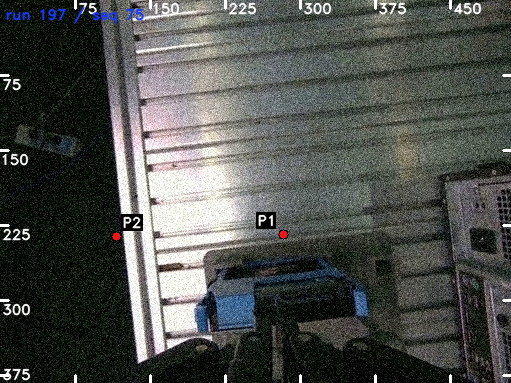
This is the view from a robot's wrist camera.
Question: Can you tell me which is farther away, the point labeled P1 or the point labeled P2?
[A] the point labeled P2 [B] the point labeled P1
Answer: A

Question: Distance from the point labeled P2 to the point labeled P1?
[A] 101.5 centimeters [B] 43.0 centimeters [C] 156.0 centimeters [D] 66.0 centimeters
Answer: A

